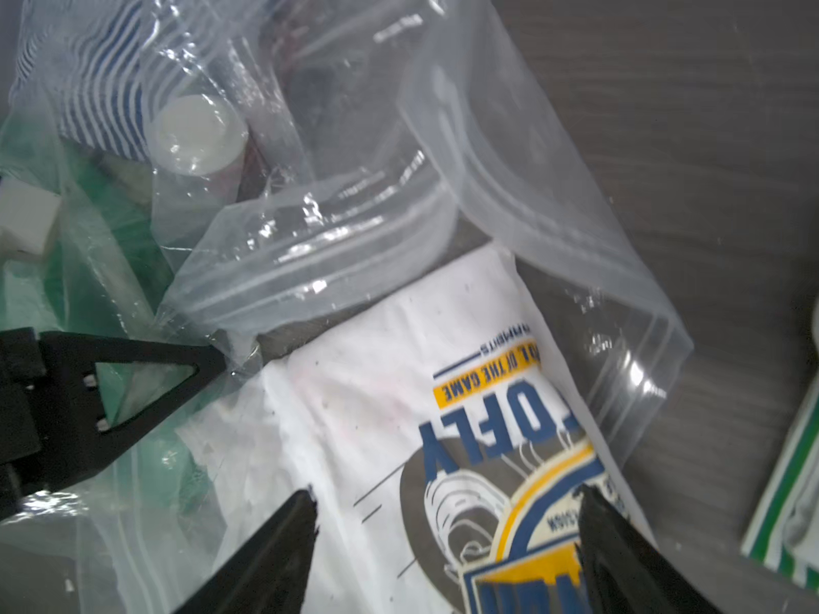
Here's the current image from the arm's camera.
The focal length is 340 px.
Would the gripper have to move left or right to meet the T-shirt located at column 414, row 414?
Left.
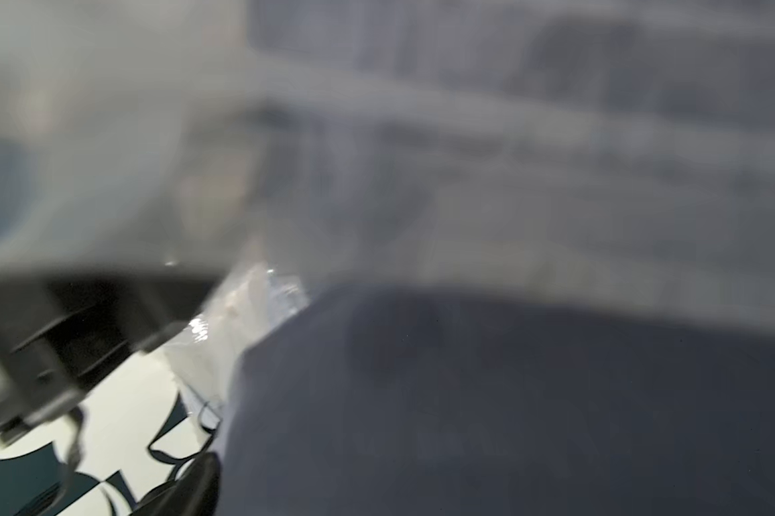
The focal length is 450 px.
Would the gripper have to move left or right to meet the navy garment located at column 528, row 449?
Right.
